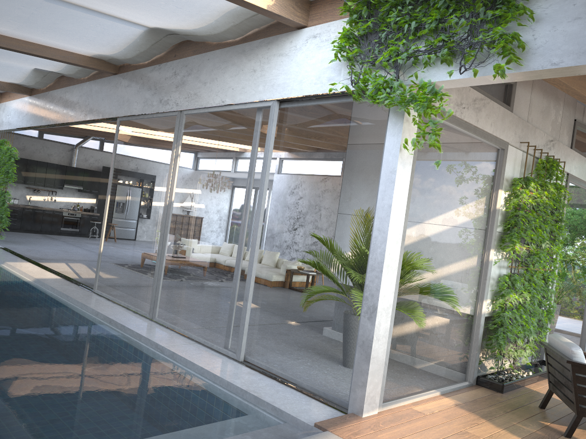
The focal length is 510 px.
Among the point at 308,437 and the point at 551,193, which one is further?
the point at 551,193

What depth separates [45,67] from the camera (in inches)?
333

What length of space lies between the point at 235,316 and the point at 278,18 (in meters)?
3.03

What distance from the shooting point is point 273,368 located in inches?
196

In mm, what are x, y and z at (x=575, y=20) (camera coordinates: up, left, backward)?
(1266, -1798, -3231)

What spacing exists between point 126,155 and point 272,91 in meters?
3.21

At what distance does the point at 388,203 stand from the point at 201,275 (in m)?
2.65

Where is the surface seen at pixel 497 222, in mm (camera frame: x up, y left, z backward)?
(-34, -2220, -5507)

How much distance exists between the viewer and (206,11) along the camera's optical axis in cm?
519

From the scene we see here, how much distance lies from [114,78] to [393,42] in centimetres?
546

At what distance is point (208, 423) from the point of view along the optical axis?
12.4 feet

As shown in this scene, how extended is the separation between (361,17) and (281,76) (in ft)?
3.91

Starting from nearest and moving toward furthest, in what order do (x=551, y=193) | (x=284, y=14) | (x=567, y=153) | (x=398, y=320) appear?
(x=398, y=320) → (x=284, y=14) → (x=551, y=193) → (x=567, y=153)

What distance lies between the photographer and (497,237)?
220 inches

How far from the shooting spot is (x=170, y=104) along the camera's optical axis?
6.72 meters

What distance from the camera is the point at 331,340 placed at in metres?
4.51

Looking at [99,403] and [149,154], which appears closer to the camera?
[99,403]

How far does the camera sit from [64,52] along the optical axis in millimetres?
7449

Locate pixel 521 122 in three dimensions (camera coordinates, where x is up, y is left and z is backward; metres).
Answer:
(1.09, -2.55, -5.66)

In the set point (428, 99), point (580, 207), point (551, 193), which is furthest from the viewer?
point (580, 207)

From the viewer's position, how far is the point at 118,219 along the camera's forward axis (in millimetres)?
7505

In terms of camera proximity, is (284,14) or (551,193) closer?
(284,14)

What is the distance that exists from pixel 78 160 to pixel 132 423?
15.4m
